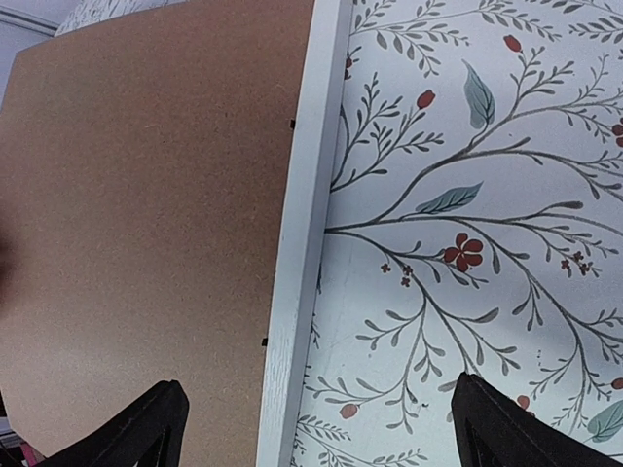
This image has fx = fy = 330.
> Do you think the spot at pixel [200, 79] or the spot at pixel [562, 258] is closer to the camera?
the spot at pixel [562, 258]
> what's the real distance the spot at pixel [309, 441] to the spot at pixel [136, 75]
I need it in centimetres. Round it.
approximately 25 centimeters
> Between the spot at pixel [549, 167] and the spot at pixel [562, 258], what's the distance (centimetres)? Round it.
approximately 4 centimeters
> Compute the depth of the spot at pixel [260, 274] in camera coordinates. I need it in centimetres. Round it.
approximately 16 centimeters
